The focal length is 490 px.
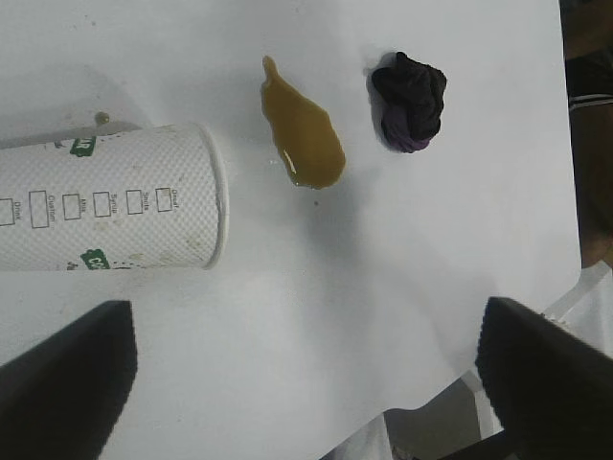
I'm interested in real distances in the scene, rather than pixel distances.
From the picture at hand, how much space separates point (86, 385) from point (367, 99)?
14.31 inches

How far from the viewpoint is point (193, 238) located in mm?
255

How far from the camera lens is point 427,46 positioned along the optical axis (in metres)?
0.458

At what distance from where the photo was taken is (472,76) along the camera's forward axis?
1.645ft

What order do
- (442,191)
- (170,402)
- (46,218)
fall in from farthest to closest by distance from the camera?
1. (442,191)
2. (170,402)
3. (46,218)

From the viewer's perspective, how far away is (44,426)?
84 mm

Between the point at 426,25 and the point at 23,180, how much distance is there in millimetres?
363

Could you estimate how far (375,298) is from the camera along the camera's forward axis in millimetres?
470

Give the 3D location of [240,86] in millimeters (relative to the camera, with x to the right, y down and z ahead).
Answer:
(-54, -99, 375)

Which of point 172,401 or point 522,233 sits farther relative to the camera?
point 522,233

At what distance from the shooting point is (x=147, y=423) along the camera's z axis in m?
0.358

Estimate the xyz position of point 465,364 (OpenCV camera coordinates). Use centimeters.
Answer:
(17.5, 16.9, 56.9)

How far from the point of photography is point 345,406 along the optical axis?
0.467 m

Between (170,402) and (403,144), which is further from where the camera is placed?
(403,144)

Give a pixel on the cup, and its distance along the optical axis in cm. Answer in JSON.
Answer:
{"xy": [115, 197], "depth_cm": 24.1}

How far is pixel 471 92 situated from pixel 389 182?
142 mm

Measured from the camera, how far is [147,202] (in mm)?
243

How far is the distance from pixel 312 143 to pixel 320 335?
0.172 metres
